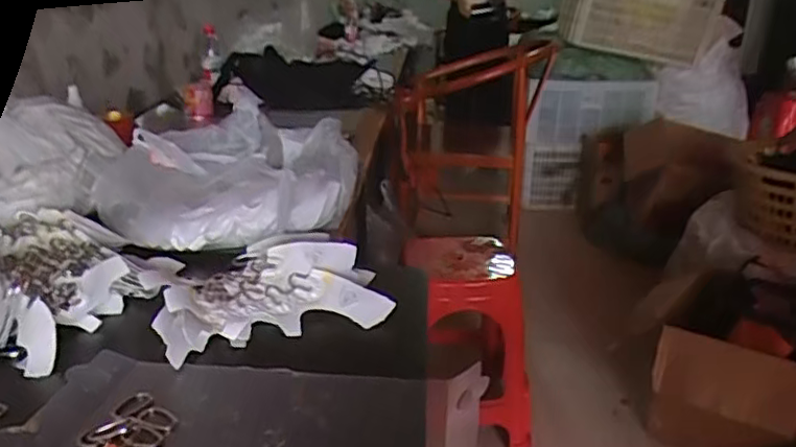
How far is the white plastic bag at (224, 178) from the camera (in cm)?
83.9
